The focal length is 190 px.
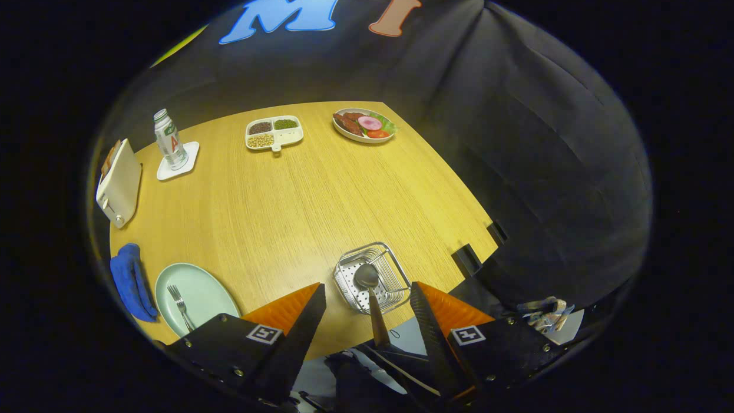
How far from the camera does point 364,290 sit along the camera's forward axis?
0.269 m

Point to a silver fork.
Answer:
(180, 303)

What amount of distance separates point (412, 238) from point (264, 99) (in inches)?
27.48

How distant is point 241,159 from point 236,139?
0.105 metres

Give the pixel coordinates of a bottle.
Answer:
(168, 139)

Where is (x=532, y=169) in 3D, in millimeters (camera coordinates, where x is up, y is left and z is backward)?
(157, -594, -472)

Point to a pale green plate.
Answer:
(207, 287)

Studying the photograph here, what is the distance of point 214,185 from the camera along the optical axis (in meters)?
0.315

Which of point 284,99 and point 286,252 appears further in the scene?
point 284,99

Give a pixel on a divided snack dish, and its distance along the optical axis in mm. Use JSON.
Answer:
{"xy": [274, 132], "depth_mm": 446}

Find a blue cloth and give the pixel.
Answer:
(130, 281)

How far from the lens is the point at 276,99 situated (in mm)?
520

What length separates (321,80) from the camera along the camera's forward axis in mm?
529

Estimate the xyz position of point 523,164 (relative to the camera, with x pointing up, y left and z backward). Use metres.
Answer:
(0.181, -0.572, -0.497)

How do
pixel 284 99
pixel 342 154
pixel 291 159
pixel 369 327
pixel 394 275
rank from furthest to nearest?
1. pixel 284 99
2. pixel 342 154
3. pixel 291 159
4. pixel 394 275
5. pixel 369 327

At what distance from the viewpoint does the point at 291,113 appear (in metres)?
0.547

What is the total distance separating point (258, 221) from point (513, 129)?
838mm

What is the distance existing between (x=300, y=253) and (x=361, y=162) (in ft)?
1.001

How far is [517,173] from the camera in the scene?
53.6 centimetres

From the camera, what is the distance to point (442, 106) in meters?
0.678

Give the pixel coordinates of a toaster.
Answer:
(118, 183)

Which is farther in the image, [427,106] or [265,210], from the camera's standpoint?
[427,106]

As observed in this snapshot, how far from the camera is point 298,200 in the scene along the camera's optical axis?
36.9 cm
